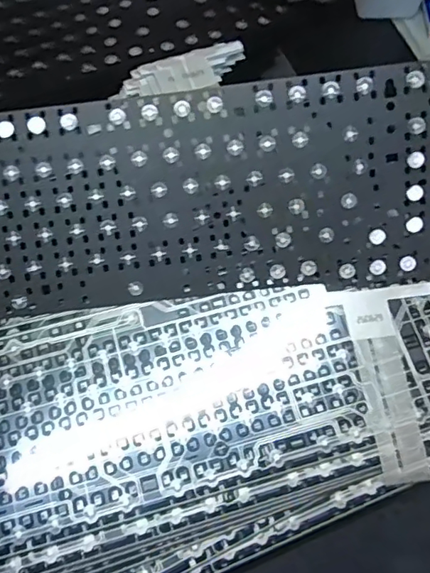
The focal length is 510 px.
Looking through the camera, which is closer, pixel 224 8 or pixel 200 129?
pixel 200 129

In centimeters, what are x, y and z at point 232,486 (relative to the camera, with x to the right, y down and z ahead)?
(0.9, 10.9, 27.2)

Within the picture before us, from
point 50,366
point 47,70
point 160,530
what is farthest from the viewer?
point 47,70

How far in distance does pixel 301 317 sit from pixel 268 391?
0.050 metres

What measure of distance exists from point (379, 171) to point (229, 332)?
0.425 feet

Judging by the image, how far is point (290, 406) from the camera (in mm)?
290

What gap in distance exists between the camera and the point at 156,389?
0.290 metres

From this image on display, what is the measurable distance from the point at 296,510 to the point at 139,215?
0.621 ft

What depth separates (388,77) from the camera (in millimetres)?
292

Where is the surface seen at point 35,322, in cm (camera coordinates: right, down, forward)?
(-10.9, 2.2, 30.2)

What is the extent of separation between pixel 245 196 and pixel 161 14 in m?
0.192

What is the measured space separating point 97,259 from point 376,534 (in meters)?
0.229

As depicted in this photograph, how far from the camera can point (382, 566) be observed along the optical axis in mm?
282

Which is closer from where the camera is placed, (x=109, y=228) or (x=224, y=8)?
(x=109, y=228)

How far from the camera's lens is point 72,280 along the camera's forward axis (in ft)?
1.001

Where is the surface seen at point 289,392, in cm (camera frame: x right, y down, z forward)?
(4.3, 6.2, 29.3)

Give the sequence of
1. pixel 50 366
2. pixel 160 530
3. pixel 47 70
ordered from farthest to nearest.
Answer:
pixel 47 70 → pixel 50 366 → pixel 160 530

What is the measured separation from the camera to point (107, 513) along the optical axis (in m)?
0.263

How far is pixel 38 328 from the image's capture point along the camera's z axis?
0.301 m

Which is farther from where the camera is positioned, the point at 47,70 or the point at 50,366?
the point at 47,70

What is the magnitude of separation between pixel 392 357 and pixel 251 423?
9.3 cm

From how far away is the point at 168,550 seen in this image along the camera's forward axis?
25.9cm

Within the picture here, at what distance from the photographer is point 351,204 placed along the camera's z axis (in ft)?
1.000
